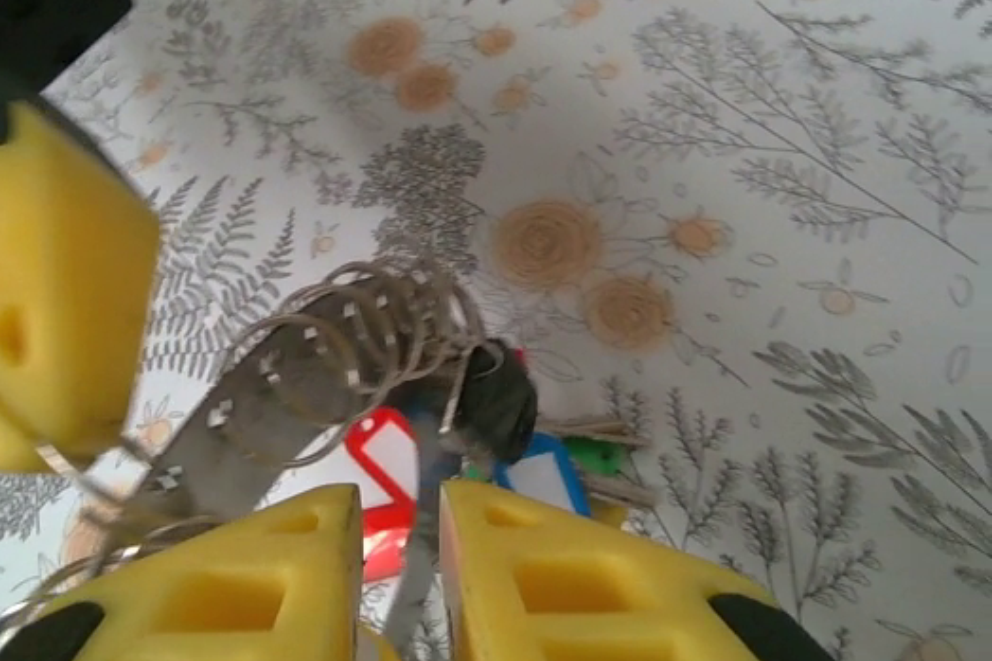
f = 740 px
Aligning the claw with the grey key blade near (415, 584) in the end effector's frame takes 0.3in to the right and 4.7in down.
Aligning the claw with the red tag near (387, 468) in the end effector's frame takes 0.1in to the left and 4.2in down.
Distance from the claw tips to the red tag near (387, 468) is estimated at 6.4in.
